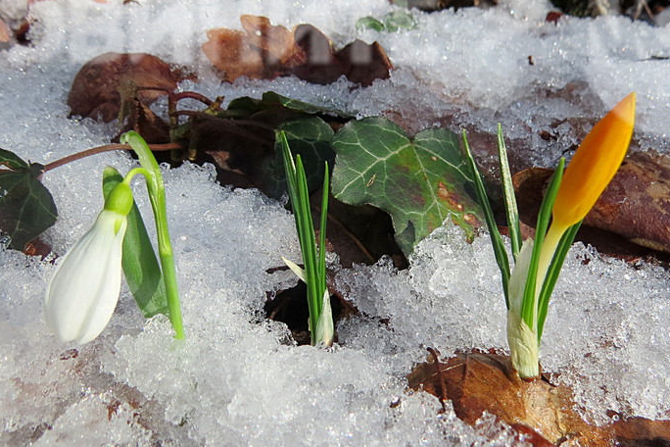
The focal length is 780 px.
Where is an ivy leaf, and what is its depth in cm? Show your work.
Location: (405, 177)
Endpoints: (332, 140), (481, 217)
Apparent size = sqrt((481 - 332)**2 + (217 - 140)**2) = 168 px
Real size ~ 4.1 cm
Depth = focal length * real size / apparent size = 780 * 4.1 / 168 = 19.0 cm
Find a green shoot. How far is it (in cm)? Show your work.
Location: (310, 244)
Endpoints: (284, 132), (327, 346)
Apparent size = sqrt((327 - 284)**2 + (346 - 132)**2) = 218 px
Real size ~ 4.5 cm
Depth = focal length * real size / apparent size = 780 * 4.5 / 218 = 16.1 cm
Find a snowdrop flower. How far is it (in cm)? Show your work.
Location: (90, 275)
Endpoints: (65, 340), (125, 181)
Apparent size = sqrt((125 - 65)**2 + (340 - 181)**2) = 170 px
Real size ~ 2.9 cm
Depth = focal length * real size / apparent size = 780 * 2.9 / 170 = 13.3 cm
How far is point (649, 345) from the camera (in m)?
0.174
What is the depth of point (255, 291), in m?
0.180
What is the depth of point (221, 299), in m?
0.173
